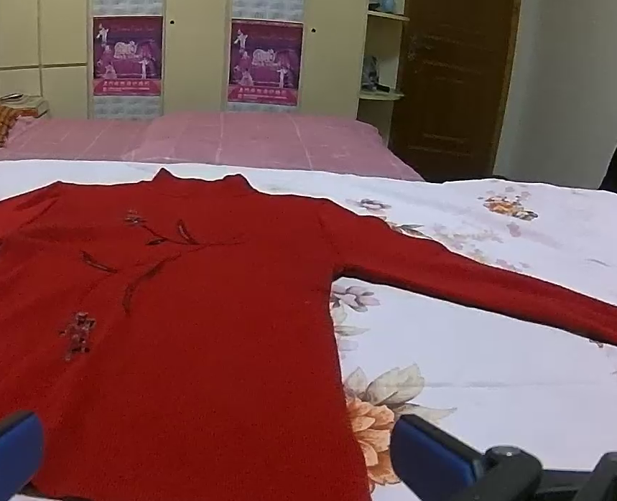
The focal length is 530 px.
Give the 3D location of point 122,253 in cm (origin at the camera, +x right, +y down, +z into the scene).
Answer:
(-19.2, 0.2, 53.3)

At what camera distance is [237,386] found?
14.59 inches

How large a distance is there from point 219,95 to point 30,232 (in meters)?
2.470

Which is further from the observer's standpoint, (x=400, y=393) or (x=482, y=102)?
(x=482, y=102)

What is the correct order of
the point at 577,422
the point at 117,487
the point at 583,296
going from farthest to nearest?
the point at 583,296, the point at 577,422, the point at 117,487

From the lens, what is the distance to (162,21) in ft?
8.561

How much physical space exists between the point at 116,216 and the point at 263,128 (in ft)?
5.003

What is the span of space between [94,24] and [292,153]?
5.241 ft

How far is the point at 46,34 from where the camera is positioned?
2.505 metres

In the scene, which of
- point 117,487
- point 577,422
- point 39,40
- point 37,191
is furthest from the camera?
point 39,40

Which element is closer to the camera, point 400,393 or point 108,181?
point 400,393

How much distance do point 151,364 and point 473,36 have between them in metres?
3.552

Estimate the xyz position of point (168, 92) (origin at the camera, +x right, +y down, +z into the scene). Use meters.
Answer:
(-0.744, -0.877, 2.792)

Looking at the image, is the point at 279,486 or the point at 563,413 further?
the point at 563,413

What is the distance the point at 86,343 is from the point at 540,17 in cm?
365.9

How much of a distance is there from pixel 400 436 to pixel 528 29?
3849mm

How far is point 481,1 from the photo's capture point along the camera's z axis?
3.214 meters

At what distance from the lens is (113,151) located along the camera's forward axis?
72.98 inches

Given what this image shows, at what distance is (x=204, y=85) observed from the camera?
2.814 m

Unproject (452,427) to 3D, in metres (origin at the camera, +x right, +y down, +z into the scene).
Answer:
(0.108, 0.126, 0.367)

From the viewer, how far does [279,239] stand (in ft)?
1.972

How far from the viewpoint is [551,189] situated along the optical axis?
35.00 inches

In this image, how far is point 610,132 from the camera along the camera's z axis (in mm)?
2599
